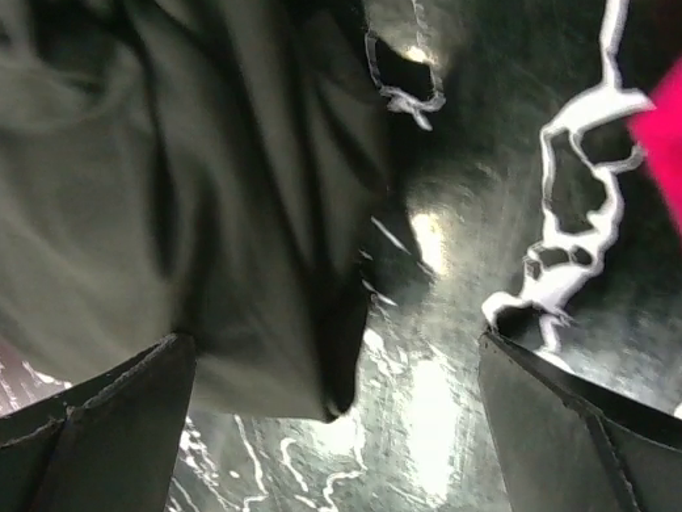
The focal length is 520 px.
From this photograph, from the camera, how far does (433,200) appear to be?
136mm

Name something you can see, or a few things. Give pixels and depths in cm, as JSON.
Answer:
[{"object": "shirt", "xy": [137, 167], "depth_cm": 12.5}]

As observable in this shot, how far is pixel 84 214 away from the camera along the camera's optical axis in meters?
0.14

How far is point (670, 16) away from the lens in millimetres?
94

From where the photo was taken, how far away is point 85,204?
0.14m

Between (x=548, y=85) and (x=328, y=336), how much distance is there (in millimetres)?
82

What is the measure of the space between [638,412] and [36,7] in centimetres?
13.9

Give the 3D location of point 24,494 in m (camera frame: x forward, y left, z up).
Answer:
(0.068, 0.043, -0.033)

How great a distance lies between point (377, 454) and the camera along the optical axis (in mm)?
209

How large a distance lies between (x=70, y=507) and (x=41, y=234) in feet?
0.31

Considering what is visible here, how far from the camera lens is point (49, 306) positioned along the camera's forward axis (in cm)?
18.3

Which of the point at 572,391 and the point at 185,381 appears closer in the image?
the point at 572,391

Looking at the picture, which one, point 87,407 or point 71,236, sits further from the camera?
point 71,236

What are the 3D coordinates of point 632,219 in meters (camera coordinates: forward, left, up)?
(0.115, -0.065, 0.008)

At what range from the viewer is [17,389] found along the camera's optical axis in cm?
39.6

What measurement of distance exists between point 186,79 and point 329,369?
3.18 inches

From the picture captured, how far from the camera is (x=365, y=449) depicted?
0.21m

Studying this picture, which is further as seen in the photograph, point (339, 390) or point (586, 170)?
point (339, 390)
